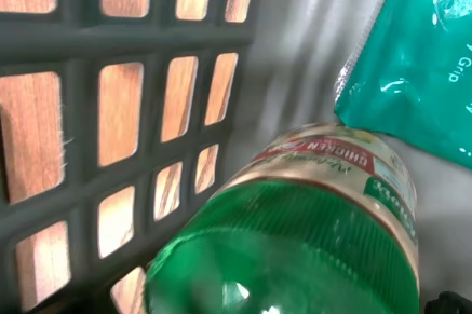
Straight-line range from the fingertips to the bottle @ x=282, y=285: 28 millimeters.
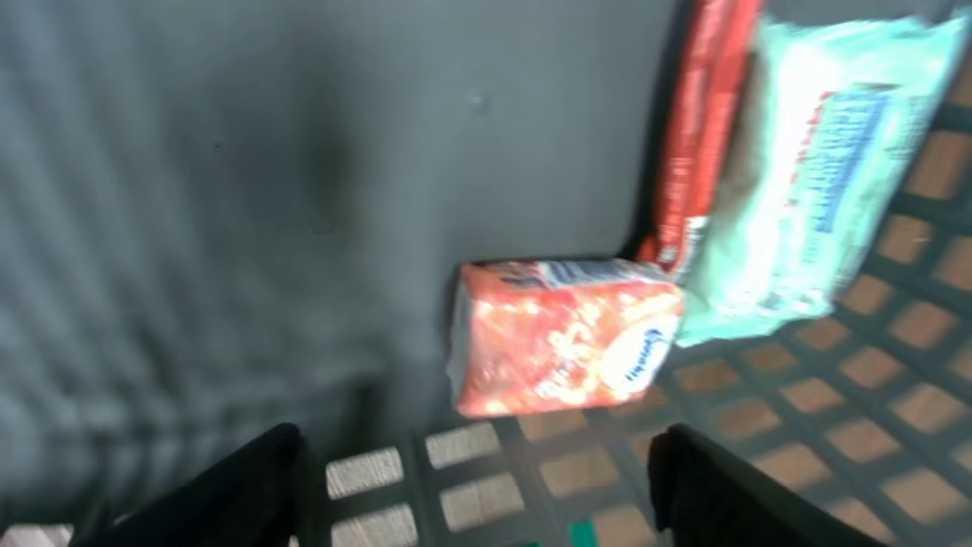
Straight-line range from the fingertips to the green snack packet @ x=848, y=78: 158 millimeters.
